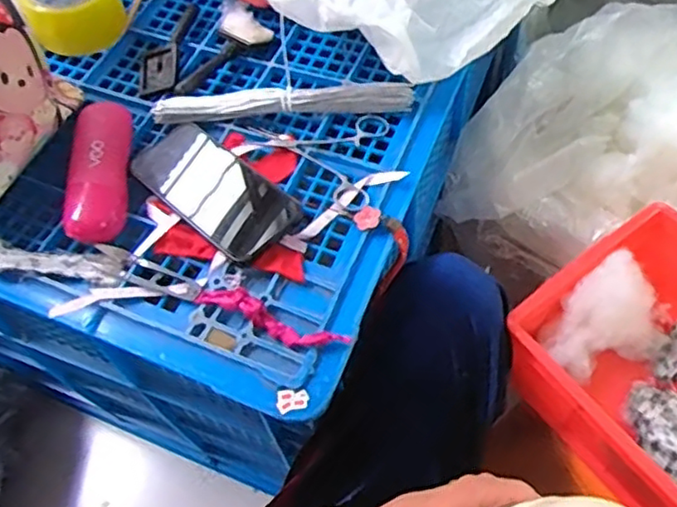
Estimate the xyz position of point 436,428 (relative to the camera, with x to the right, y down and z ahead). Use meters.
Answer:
(0.082, 0.146, 0.535)

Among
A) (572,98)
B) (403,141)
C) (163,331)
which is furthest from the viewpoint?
(572,98)

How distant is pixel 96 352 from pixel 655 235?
59.8 cm

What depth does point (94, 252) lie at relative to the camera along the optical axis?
0.568m

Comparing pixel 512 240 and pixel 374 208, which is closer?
pixel 374 208

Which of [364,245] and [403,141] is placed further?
[403,141]

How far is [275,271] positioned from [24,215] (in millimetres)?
236

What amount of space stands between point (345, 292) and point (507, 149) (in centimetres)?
32.0

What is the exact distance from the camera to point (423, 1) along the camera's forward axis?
0.624 m

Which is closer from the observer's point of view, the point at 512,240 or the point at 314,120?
the point at 314,120

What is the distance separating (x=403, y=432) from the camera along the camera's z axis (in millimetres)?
537

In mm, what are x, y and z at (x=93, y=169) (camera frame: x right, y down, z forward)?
(-216, -75, 564)

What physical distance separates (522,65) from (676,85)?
0.737ft

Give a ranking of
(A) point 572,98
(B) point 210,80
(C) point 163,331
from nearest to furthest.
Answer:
(C) point 163,331 < (B) point 210,80 < (A) point 572,98

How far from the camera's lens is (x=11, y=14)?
0.536 meters

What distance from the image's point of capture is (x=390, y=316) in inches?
22.61

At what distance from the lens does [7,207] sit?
1.827ft

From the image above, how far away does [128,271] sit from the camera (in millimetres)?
538

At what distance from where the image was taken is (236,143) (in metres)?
0.608

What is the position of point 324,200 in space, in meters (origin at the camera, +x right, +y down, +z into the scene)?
(-0.012, -0.048, 0.574)

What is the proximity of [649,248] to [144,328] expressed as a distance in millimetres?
528

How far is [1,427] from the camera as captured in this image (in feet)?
2.893

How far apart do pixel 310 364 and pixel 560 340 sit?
281 millimetres
